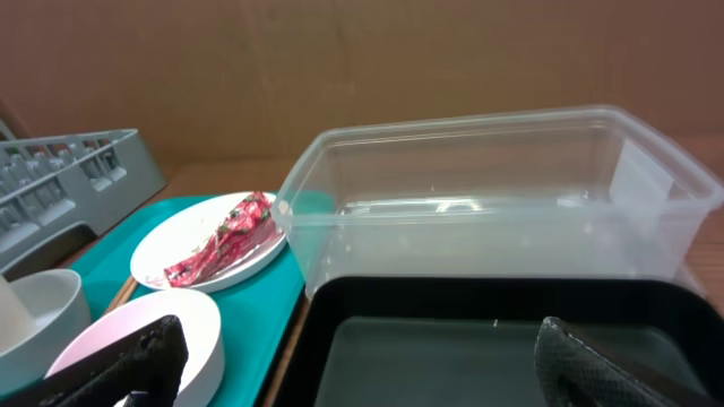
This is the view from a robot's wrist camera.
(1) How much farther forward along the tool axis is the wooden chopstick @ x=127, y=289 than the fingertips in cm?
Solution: 24.8cm
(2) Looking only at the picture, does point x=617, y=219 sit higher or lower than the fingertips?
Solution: higher
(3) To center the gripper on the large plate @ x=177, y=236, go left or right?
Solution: left
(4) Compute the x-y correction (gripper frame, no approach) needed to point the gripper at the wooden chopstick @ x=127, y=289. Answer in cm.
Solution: left by 25.5cm, down by 18.2cm
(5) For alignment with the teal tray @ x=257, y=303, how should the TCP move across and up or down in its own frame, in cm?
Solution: left by 10.0cm, down by 16.7cm
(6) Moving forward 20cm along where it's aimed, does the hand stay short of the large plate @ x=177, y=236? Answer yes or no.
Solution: yes
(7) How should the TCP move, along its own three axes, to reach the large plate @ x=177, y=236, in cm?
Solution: left by 23.4cm, down by 16.2cm, forward by 33.1cm
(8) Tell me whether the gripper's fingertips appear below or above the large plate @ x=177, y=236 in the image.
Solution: below
